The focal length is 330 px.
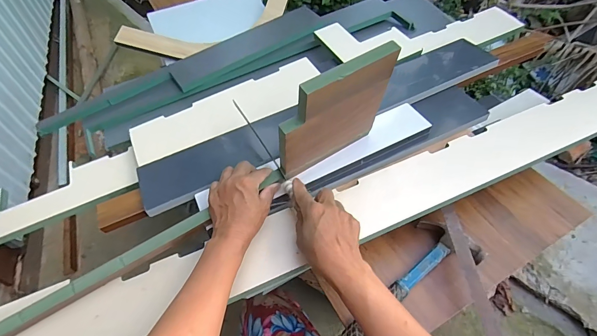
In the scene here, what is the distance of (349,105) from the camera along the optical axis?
432 mm

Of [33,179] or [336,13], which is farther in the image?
[33,179]

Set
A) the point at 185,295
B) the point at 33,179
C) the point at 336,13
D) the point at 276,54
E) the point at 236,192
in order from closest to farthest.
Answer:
the point at 185,295, the point at 236,192, the point at 276,54, the point at 336,13, the point at 33,179

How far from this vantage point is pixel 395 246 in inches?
21.27

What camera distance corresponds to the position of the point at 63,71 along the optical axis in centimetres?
149.5

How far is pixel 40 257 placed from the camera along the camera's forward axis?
3.527 feet

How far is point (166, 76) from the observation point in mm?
713

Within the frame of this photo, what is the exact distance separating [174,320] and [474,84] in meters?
1.321

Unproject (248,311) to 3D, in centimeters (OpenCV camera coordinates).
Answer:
(-9.0, 25.7, 58.4)

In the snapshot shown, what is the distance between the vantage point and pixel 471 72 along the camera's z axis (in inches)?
24.21

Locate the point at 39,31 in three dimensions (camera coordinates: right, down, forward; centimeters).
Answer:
(-117.2, -61.5, 147.5)

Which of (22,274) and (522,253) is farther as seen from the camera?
(22,274)

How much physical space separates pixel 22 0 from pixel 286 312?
1725 mm

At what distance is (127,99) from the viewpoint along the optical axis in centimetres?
69.2

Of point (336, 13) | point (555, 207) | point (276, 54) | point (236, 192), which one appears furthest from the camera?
point (336, 13)

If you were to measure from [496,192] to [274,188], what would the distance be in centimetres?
40.2

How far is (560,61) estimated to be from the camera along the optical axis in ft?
4.046

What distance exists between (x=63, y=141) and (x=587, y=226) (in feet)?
6.158

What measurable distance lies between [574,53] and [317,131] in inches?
51.41

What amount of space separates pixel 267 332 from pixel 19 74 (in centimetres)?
137.1

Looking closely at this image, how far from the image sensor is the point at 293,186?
1.525 ft

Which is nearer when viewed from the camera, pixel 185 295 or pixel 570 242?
pixel 185 295

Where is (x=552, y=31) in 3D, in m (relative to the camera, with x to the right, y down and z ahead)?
(1.082, -0.579, 1.388)
